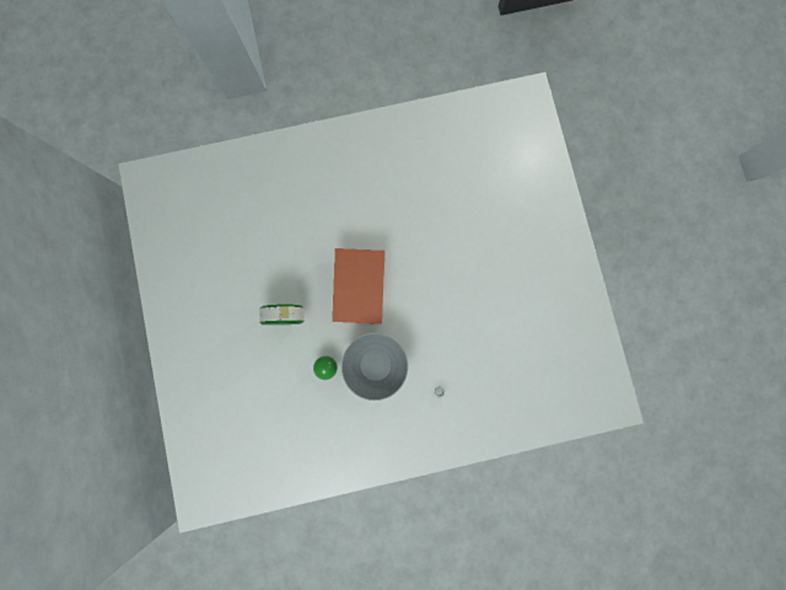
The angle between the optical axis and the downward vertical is 6°.
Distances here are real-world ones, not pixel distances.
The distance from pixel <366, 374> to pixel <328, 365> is 8.3 cm.
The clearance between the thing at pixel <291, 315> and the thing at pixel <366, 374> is 10.1 cm.
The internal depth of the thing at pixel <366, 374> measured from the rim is 5.3 cm.
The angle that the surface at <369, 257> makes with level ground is 9°.
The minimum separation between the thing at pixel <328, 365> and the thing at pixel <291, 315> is 7.4 cm.
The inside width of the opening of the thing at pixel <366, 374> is 12.2 cm.
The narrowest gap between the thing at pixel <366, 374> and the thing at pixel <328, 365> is 2.0 cm.
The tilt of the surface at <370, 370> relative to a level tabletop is 1°.
